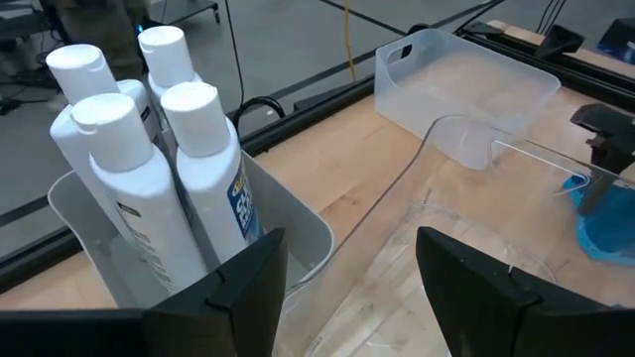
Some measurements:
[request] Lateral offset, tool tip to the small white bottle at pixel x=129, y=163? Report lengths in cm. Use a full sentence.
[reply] To line the gripper up with the small white bottle at pixel x=129, y=163, it needs to move 10.2 cm left.
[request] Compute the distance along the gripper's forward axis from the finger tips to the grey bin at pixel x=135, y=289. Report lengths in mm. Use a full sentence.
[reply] For the fingertips to be even with the grey bin at pixel x=135, y=289, the arm must advance 126 mm.
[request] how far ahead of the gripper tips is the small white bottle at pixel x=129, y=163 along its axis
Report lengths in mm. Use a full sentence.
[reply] For the fingertips to be even with the small white bottle at pixel x=129, y=163, the arm must advance 51 mm.
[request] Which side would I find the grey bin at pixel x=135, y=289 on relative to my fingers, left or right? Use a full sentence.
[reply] To reach the grey bin at pixel x=135, y=289, the hand has to go left.
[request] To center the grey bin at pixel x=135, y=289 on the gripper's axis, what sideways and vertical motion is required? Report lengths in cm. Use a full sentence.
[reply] To line the gripper up with the grey bin at pixel x=135, y=289 in its own frame, it should move 16.8 cm left and 12.3 cm down.
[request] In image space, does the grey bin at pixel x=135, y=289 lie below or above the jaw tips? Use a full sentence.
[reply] In the picture, the grey bin at pixel x=135, y=289 is below the jaw tips.
